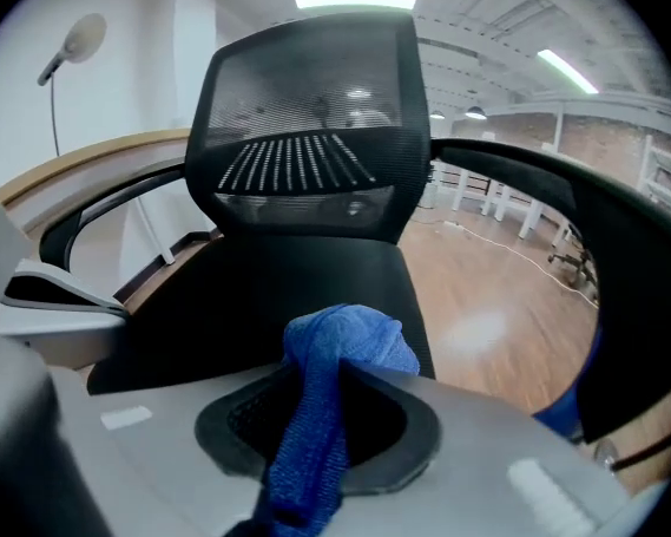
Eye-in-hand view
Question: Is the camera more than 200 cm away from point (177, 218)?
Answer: Nope.

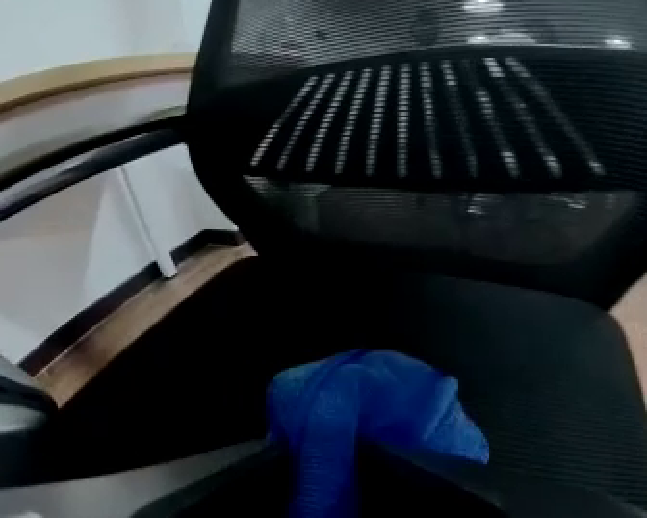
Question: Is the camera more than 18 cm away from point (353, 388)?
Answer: Nope.

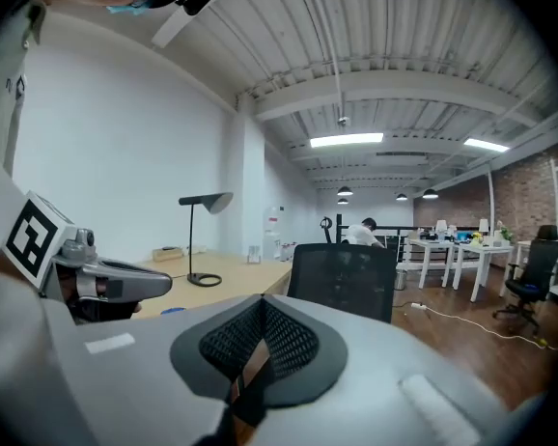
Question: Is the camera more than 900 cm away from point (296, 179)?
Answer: Nope.

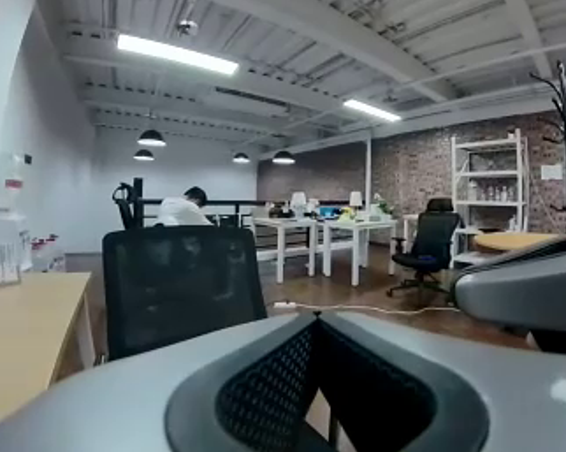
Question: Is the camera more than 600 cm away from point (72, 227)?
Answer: Nope.

